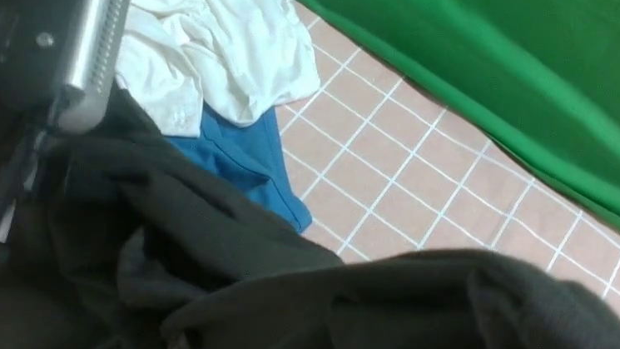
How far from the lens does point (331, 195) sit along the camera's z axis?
1.901 ft

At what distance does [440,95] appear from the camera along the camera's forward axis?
25.99 inches

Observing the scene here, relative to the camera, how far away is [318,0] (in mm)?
668

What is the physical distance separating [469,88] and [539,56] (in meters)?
0.066

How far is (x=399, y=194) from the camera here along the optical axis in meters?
0.596

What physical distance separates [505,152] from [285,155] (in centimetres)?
19.6

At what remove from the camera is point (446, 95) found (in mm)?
657

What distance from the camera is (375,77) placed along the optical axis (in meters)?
0.669

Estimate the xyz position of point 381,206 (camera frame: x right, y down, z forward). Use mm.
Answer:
(55, 25, 585)

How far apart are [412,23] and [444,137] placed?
0.098 metres

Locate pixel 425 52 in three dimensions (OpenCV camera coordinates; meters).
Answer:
(0.097, -0.103, 0.649)

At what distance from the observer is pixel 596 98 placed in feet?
1.967

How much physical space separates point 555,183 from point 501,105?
80 mm

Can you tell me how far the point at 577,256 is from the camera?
2.015ft

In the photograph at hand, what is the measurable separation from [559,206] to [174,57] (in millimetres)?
336

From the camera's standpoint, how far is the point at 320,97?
64.0cm

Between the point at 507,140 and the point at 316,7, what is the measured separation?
0.656 feet

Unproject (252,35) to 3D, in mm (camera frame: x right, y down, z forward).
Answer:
(-46, -111, 610)
